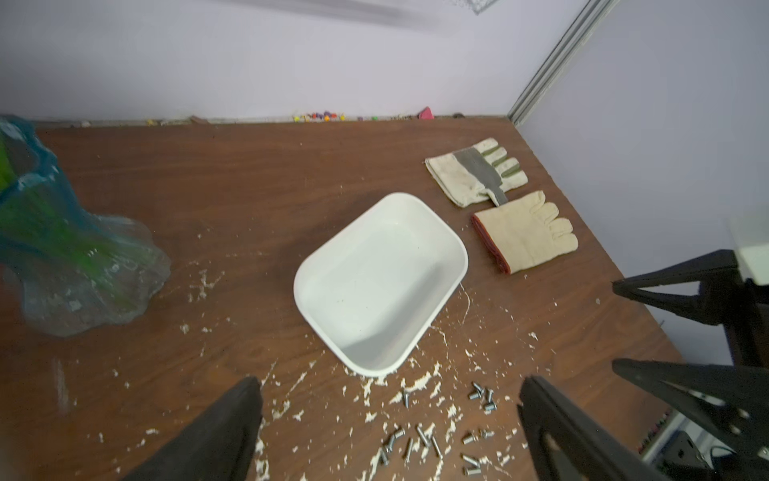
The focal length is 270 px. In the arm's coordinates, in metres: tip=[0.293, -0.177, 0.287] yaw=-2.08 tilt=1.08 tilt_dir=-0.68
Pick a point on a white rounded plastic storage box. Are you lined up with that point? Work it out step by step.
White rounded plastic storage box: pixel (375, 284)
Spot straight below the gripper: (315, 416)
Gap right in the picture ≈ 0.065 m
Gap up in the picture ≈ 0.160 m
Picture right, in the arm's axes = (cos(yaw), sin(yaw)) = (cos(-2.08), sin(-2.08)) = (-0.487, -0.873)
Picture up, in the arm's axes = (-sin(yaw), cos(yaw)) = (0.873, -0.487)
Move = gap right × picture right + gap up × picture up = 0.065 × (-0.487, -0.873) + 0.160 × (0.873, -0.487) = (0.108, -0.135) m
New position = tip + move = (0.293, -0.177) + (0.108, -0.135) = (0.401, -0.312) m
Distance to move = √(0.108² + (-0.135)²) = 0.173 m
Lined up (within 0.02 m)? 0.173 ≥ 0.02, so no
